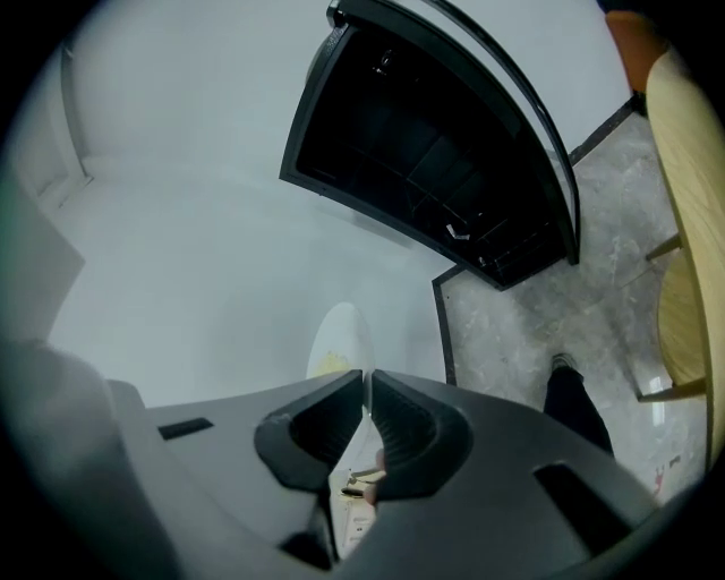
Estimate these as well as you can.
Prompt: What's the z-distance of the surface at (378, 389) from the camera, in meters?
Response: 0.092

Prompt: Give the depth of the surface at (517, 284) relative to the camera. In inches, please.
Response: 27.7

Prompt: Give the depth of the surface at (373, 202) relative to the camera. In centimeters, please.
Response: 41.6

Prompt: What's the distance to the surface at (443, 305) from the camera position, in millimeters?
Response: 1111

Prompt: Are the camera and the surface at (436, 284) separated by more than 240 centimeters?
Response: no

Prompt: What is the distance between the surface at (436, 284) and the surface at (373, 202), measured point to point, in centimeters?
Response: 90.8

